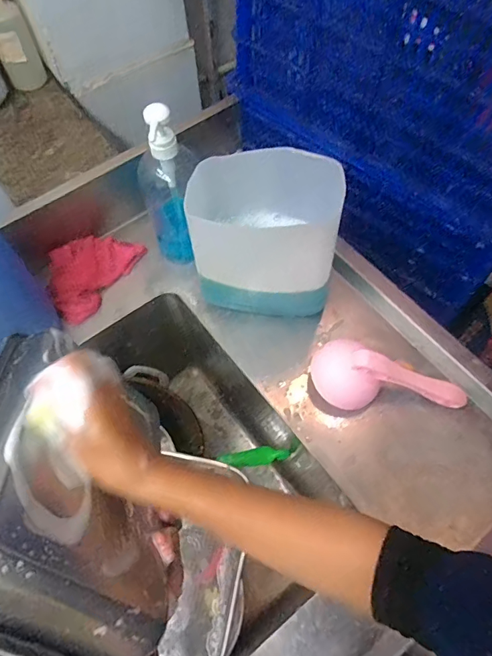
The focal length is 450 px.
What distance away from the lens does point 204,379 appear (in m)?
0.90

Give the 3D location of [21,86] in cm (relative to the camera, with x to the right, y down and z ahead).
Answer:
(-42.8, -46.1, 86.5)

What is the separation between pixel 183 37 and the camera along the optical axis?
3.034 ft

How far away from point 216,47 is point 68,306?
83.2 centimetres

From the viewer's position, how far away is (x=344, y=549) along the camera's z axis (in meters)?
0.35

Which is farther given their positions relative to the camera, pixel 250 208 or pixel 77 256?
pixel 77 256

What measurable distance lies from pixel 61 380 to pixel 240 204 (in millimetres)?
366

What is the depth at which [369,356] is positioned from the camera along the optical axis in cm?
56.9

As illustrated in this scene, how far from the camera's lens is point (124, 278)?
70.8cm

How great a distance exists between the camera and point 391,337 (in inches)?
26.40

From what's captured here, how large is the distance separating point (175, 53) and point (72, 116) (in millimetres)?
267

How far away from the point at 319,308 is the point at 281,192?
0.560 feet

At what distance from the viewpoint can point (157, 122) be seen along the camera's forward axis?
522mm

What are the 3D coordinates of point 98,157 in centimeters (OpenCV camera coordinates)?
(-26.7, -30.7, 82.0)

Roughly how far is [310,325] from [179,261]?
22.8cm

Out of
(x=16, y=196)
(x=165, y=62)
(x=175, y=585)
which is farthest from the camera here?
(x=165, y=62)

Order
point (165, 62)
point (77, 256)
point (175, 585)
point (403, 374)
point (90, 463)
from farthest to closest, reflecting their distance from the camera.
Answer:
point (165, 62) > point (77, 256) > point (403, 374) > point (175, 585) > point (90, 463)

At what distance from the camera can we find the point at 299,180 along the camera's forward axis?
573 millimetres

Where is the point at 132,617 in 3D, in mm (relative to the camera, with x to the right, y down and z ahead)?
(-79, 202, 316)

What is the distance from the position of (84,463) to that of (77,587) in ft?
0.28

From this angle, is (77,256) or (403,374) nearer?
(403,374)

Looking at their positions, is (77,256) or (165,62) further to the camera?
(165,62)

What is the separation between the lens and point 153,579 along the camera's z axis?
1.163 feet
